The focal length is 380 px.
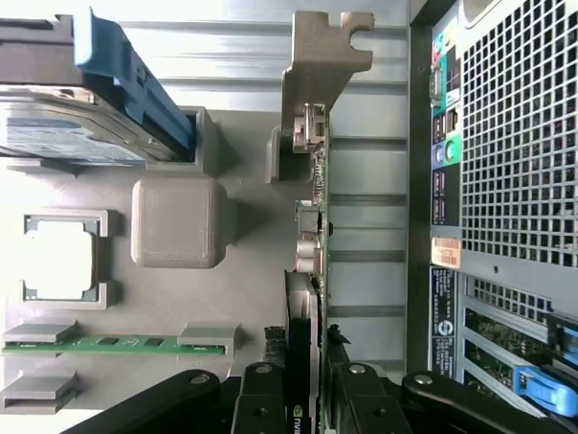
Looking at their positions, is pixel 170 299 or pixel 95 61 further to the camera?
pixel 170 299

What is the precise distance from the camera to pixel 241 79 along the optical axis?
0.267 meters

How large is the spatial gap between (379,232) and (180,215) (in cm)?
18.0

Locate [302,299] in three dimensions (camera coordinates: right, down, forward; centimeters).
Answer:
(0.5, 3.0, 13.9)

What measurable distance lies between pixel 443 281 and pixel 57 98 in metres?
0.238

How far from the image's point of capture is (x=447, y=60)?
0.232 metres

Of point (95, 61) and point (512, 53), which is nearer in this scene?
point (95, 61)

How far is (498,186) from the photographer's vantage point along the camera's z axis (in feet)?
0.598

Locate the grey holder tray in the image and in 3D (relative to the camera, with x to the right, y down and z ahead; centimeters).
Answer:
(240, 279), at (-3.4, 4.3, 26.1)

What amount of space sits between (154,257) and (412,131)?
19.7 cm

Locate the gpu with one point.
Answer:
(311,211)

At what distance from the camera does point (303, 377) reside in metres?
0.126

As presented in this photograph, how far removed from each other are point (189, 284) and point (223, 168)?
8.3 cm

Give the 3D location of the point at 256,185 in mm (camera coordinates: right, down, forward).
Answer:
(-22, -22, 262)

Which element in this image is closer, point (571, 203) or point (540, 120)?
point (571, 203)

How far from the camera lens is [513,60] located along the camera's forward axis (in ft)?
0.560

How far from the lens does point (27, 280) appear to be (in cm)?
23.7

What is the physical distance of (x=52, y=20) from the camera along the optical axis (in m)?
0.110

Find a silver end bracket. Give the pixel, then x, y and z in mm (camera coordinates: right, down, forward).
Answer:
[316,57], at (8, -45, 108)

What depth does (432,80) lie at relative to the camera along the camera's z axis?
24.6cm
